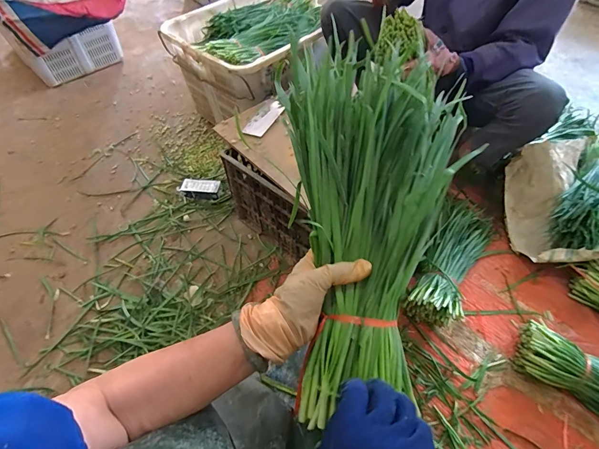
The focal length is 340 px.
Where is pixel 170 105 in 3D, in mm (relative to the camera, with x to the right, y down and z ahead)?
(-590, -544, 1563)

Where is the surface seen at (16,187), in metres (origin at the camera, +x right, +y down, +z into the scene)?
(-1.008, -0.130, 1.213)

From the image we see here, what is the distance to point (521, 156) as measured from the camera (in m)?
1.01

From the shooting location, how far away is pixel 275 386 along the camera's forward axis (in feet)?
1.51

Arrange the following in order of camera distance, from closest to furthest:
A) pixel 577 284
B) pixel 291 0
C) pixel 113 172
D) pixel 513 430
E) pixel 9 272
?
pixel 513 430
pixel 577 284
pixel 9 272
pixel 113 172
pixel 291 0

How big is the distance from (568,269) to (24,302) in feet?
5.09

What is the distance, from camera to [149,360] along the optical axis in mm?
336

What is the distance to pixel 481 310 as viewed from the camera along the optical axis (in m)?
0.92

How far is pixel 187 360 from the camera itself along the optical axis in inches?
12.80

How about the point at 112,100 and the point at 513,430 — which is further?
the point at 112,100

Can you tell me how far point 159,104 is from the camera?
1.59 metres

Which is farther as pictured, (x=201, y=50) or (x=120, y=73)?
(x=120, y=73)

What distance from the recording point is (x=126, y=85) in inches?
65.65

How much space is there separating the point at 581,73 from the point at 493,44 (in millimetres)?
1194

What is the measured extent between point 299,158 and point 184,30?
1176mm

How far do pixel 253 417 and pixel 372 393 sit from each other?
0.590 ft

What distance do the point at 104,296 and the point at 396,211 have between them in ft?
3.08

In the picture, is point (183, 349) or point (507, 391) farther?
point (507, 391)

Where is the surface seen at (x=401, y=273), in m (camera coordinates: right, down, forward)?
(0.106, 0.051, 0.354)

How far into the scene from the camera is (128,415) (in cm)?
30.6

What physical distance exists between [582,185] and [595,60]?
4.156 ft

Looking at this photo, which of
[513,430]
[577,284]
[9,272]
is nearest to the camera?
[513,430]

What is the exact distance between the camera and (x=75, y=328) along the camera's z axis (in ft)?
3.05
